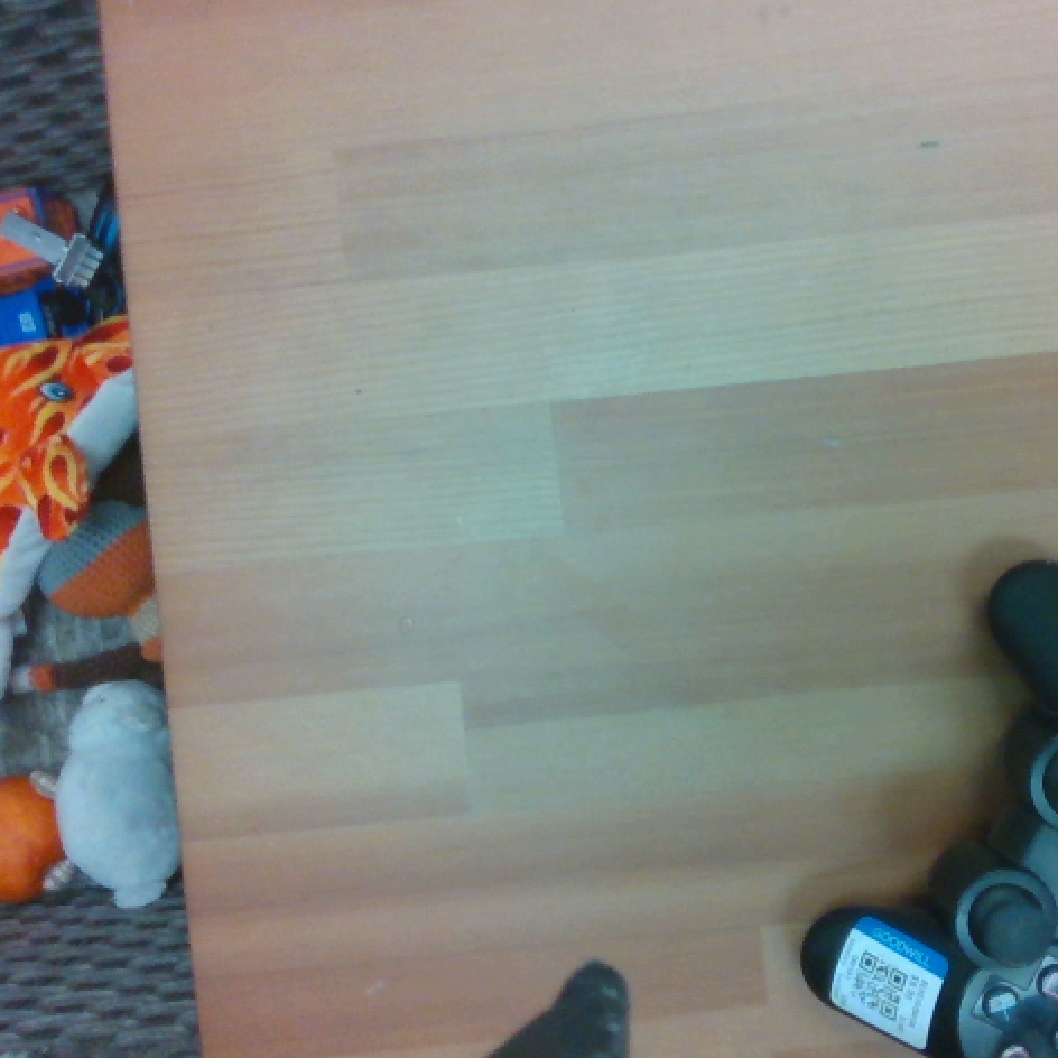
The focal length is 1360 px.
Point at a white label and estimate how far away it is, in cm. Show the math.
Pixel: (891, 973)
Opposite edges: (842, 957), (936, 1004)
Size in pixels = √((936 − 842)² + (1004 − 957)²) = 105 px
Actual size ≈ 3.0 cm
Distance from the camera = focal length × actual size / size in pixels = 1360 × 3.0 / 105 = 38.9 cm
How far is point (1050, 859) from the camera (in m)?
0.399
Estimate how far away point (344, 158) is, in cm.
46.6
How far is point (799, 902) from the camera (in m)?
0.472
